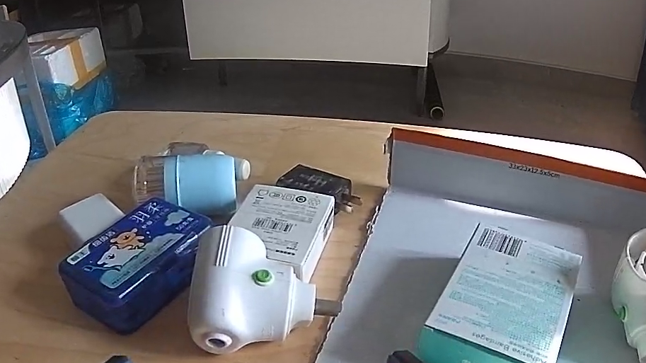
Sliding the blue floss-pick box at <136, 265> straight sideways out of the frame, which way is the shorter trip, left or right? Return JSON.
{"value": "left"}
If this photo were flipped top-to-bottom, on which side of centre would the blue floss-pick box at <136, 265> be: right or left? Return JSON.
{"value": "left"}
